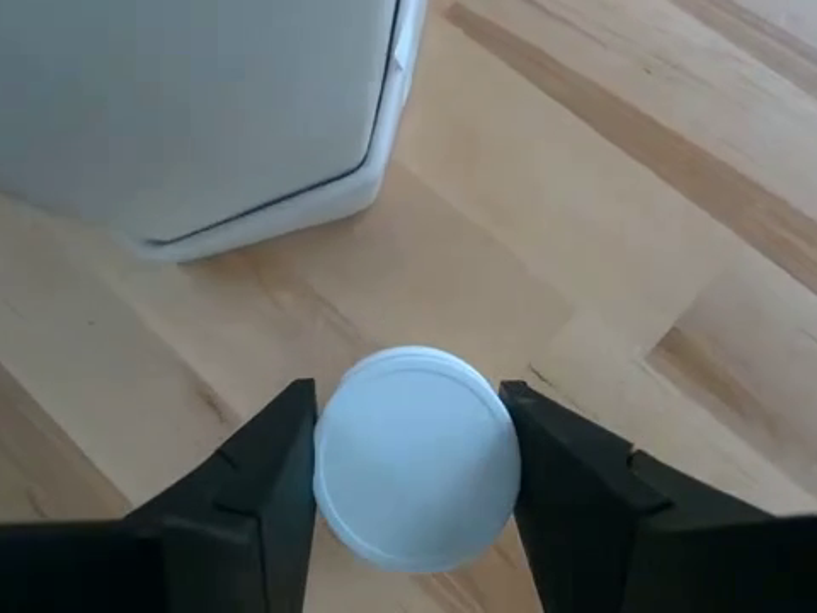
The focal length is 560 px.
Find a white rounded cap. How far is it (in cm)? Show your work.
Pixel: (416, 482)
Opposite edges: (417, 348), (417, 571)
Apparent size = 571 − 348 = 223 px
True size ≈ 3.7 cm
Distance = focal length × true size ÷ apparent size = 560 × 3.7 ÷ 223 = 9.3 cm
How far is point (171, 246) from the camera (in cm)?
15.2
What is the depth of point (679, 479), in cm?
6.8
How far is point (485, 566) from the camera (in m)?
0.158
